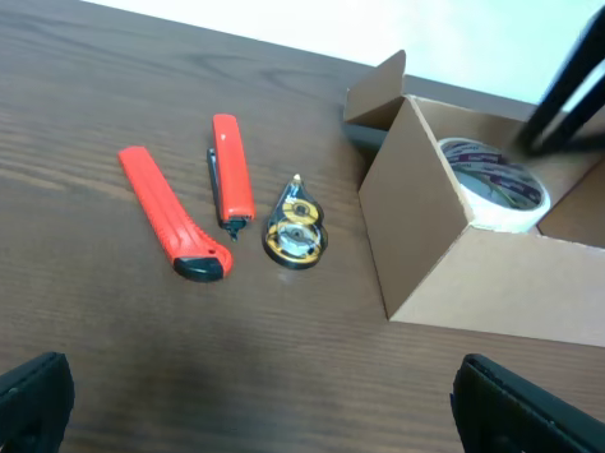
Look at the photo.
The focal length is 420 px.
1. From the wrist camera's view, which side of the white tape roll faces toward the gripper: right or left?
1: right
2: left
2
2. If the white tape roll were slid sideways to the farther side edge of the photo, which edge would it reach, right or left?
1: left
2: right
1
